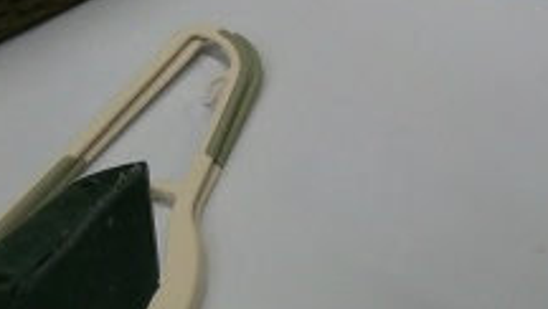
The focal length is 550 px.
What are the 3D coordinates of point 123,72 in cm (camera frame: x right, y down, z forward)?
(-10.1, -5.6, 39.0)

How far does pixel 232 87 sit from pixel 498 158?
0.162 metres

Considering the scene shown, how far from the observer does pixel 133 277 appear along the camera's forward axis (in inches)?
3.56

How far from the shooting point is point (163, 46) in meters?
0.406

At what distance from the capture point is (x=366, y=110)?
0.322 meters

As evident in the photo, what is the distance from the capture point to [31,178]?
32.5 centimetres

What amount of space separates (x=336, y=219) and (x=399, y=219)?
3.1 centimetres

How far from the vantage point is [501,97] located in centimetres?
31.0

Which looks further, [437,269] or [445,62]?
[445,62]

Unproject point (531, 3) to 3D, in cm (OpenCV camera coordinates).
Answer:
(18.5, -10.9, 37.6)

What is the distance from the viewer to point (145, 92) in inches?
14.22

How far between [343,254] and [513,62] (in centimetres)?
17.8

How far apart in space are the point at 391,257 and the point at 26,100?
266mm

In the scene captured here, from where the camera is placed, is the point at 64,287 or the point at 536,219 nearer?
the point at 64,287

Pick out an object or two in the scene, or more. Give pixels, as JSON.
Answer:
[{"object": "hanger", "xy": [186, 254]}]

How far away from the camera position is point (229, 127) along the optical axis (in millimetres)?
323

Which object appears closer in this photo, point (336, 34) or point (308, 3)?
point (336, 34)

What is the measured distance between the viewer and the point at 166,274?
257 millimetres
